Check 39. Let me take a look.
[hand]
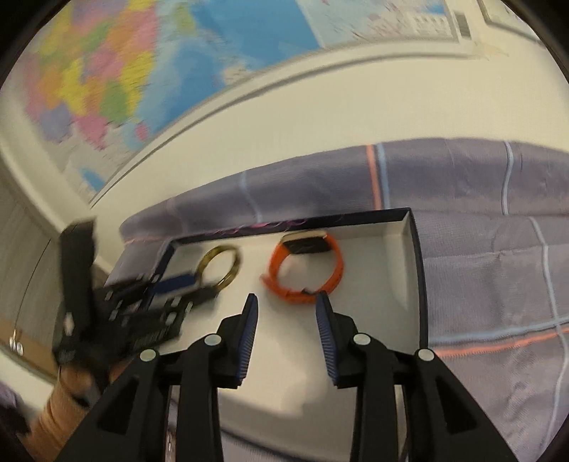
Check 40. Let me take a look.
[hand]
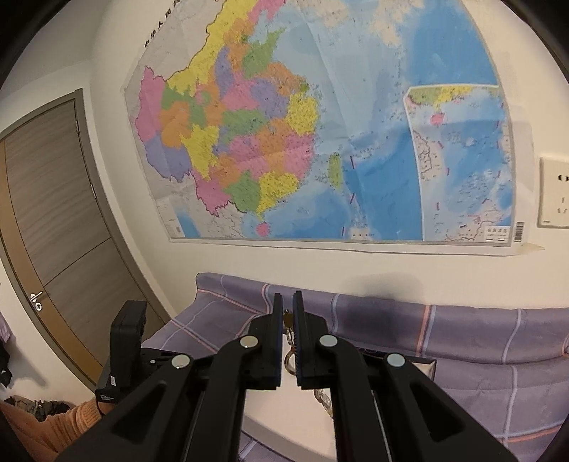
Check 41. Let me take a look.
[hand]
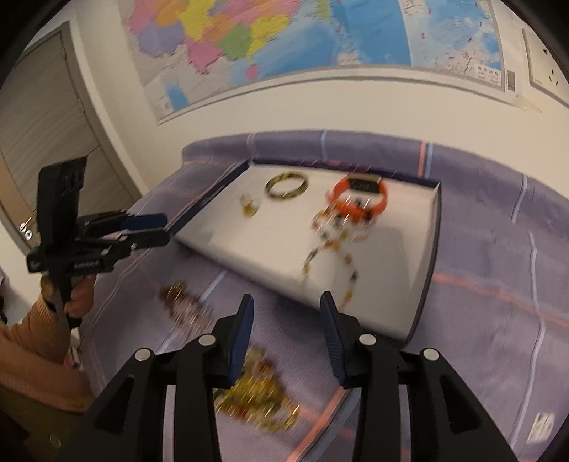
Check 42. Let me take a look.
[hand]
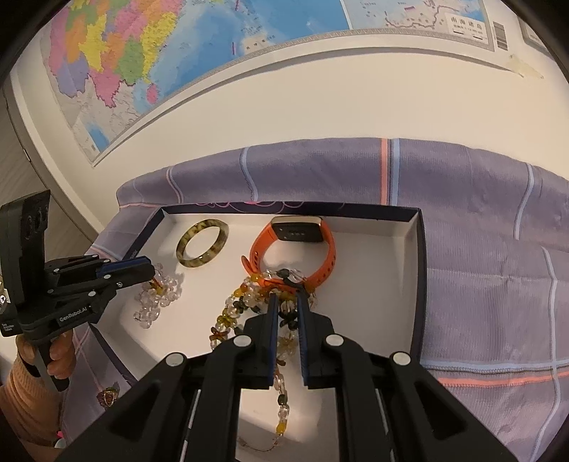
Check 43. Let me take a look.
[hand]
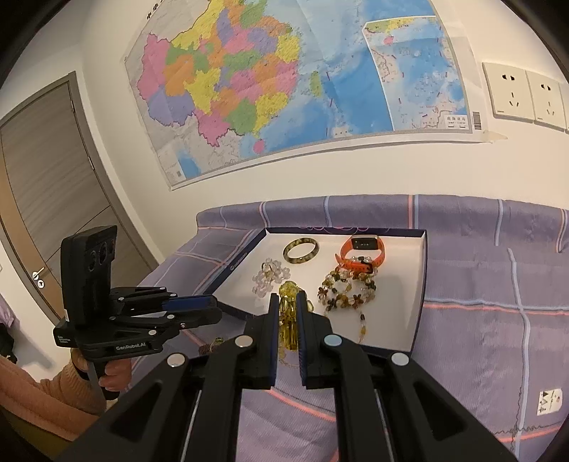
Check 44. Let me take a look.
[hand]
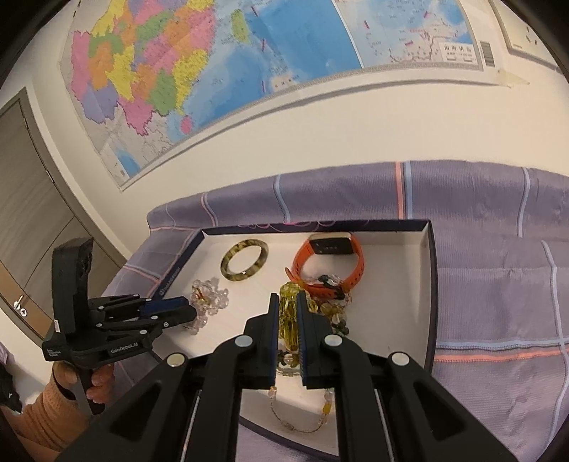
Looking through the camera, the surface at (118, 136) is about 14.9 inches away.
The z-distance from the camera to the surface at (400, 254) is 7.2 inches.
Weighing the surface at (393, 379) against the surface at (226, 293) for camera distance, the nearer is the surface at (393, 379).
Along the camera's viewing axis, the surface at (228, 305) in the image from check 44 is 9.0 inches out.
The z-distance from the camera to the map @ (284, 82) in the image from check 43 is 12.2 inches.
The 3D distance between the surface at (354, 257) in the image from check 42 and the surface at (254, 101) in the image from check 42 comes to 7.7 inches.
